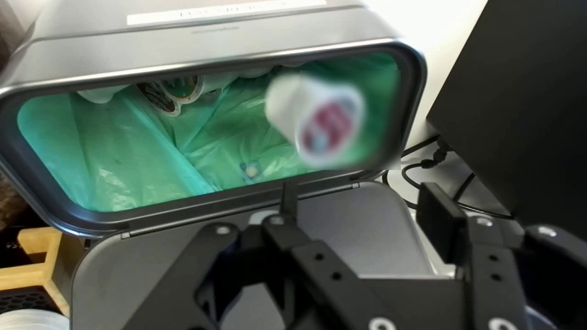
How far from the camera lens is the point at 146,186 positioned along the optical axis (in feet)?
0.839

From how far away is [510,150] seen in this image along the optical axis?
0.413 m

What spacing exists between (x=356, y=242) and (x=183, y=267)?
0.168 metres

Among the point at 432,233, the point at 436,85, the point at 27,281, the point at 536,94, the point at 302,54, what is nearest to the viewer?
the point at 432,233

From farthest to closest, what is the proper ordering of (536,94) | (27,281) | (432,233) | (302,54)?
(536,94)
(27,281)
(302,54)
(432,233)

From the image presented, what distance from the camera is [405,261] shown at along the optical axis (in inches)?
9.41

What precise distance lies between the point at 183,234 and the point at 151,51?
0.420 ft

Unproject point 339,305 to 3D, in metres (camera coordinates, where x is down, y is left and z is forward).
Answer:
(0.031, -0.010, 0.074)

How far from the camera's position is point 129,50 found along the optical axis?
171 mm

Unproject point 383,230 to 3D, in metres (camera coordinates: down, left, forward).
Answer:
(0.048, -0.065, 0.250)

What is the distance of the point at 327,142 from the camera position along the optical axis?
219 millimetres

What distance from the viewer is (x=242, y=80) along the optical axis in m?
0.346

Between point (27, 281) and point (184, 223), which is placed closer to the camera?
point (184, 223)

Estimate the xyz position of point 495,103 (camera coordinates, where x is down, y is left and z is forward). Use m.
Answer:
(-0.080, -0.253, 0.426)

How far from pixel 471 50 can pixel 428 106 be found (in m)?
0.102

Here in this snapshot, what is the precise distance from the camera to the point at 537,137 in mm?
380

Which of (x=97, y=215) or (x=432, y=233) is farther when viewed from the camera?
(x=97, y=215)

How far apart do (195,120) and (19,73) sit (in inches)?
6.37

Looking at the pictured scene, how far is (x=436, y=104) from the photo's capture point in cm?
52.0

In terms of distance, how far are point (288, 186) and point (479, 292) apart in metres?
0.092

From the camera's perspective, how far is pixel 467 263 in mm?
94

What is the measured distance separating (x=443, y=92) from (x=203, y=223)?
16.33 inches

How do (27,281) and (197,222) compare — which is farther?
(27,281)
